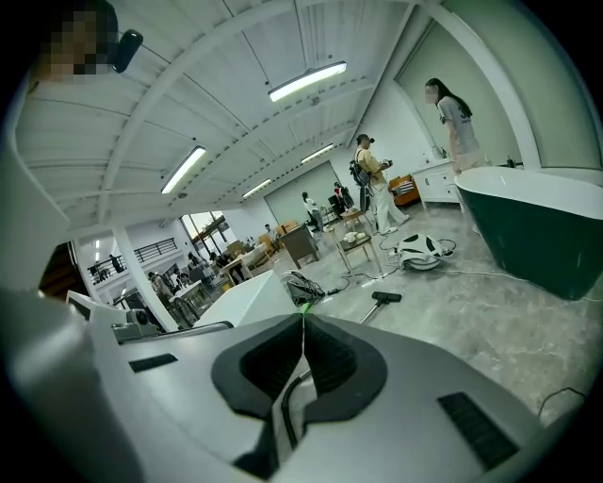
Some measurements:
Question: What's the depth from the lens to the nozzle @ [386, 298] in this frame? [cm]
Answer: Approximately 102.8 cm.

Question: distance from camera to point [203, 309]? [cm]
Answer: 256.3 cm, roughly.

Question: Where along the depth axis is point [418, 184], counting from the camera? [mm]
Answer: Maybe 2135 mm.

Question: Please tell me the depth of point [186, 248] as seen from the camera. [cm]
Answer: I'd estimate 413.0 cm.

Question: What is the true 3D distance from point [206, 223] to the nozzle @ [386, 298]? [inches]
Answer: roughly 202.4 in

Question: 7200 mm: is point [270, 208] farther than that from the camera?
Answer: No

